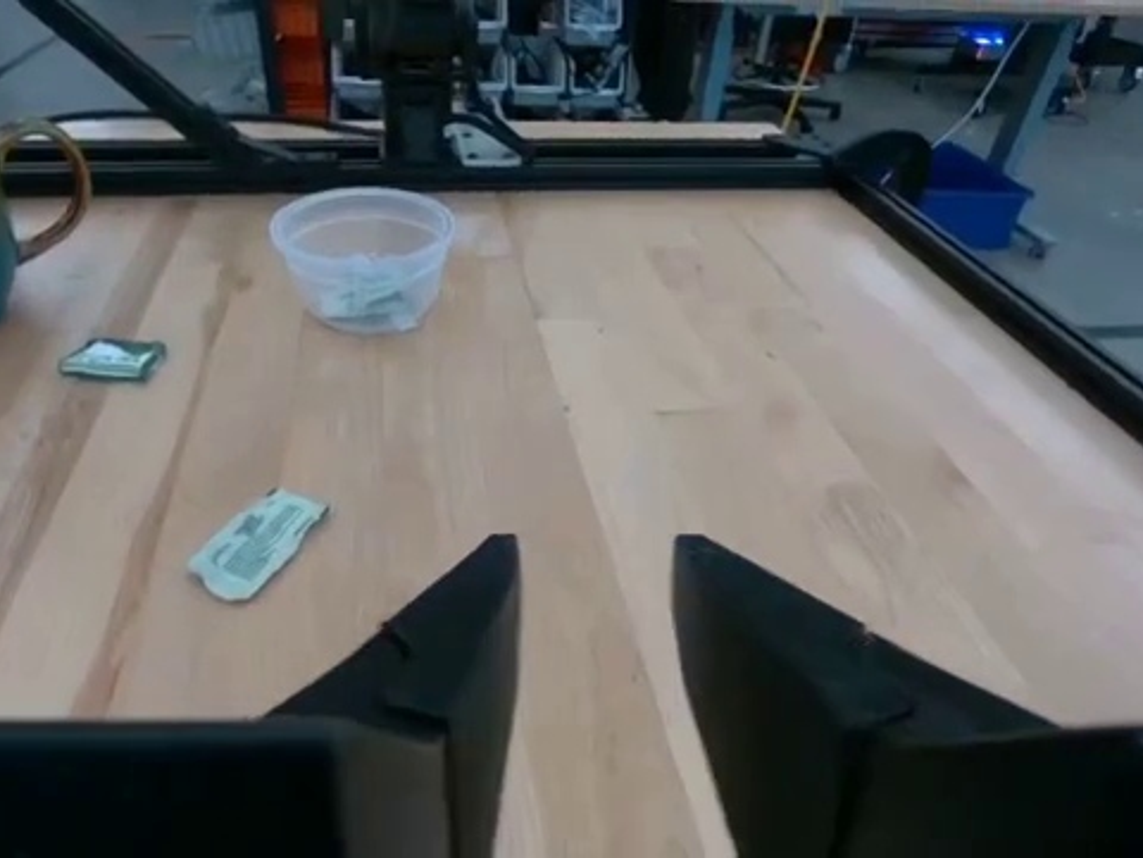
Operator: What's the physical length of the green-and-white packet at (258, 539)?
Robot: 5.6 cm or so.
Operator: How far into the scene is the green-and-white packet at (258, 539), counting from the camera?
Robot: 31.6 cm from the camera.
